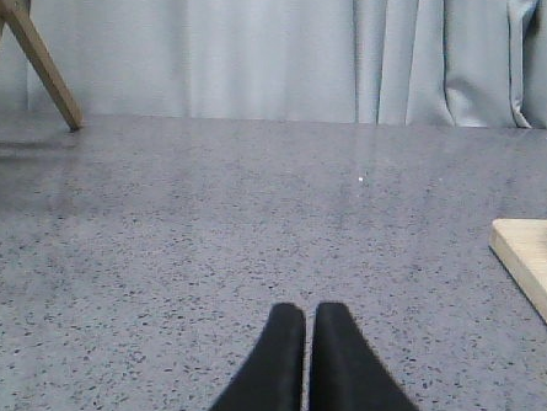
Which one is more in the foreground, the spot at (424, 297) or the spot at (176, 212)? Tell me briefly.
The spot at (424, 297), I think.
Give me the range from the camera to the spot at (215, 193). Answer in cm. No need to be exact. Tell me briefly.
About 48 cm.
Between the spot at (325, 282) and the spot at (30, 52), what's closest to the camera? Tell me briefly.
Closer: the spot at (325, 282)
